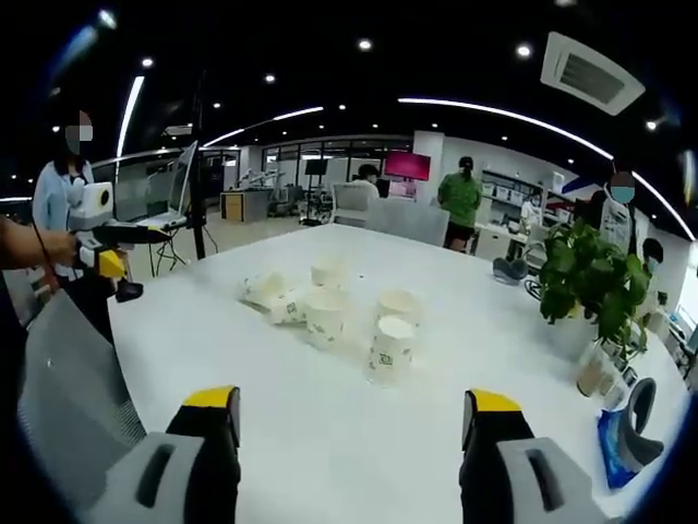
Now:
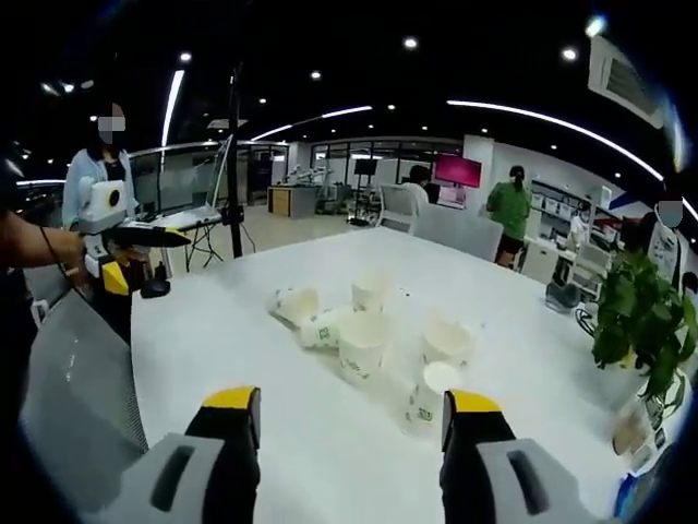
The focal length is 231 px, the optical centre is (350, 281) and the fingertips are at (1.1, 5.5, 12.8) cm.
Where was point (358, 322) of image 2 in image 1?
[321, 293]
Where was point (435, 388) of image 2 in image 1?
[391, 334]
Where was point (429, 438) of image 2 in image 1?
[394, 384]
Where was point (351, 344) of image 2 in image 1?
[317, 309]
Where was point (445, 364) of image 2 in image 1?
[399, 318]
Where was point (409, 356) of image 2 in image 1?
[367, 323]
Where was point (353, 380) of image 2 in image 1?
[320, 344]
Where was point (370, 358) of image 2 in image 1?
[333, 321]
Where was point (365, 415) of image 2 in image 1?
[334, 371]
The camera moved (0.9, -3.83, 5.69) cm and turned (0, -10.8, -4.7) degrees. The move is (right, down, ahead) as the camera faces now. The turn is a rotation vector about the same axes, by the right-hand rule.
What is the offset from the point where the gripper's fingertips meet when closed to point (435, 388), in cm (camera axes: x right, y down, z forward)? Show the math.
In image 1: (391, 334)
Lens distortion: too large to triangulate
Depth ≈ 20.5 cm
Right of the camera ≈ 8.7 cm
Down from the camera ≈ 10.8 cm
Offset = (right, down, depth) - fingertips = (8.7, 10.8, 20.5) - (1.1, 5.5, 12.8) = (7.6, 5.3, 7.7) cm
Would closing now pinch that exact spot? no
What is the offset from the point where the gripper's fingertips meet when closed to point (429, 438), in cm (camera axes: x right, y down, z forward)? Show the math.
In image 1: (394, 384)
Lens distortion: too large to triangulate
Depth ≈ 22.4 cm
Right of the camera ≈ 9.8 cm
Down from the camera ≈ 19.3 cm
Offset = (right, down, depth) - fingertips = (9.8, 19.3, 22.4) - (1.1, 5.5, 12.8) = (8.7, 13.8, 9.6) cm
Would closing now pinch that exact spot? no
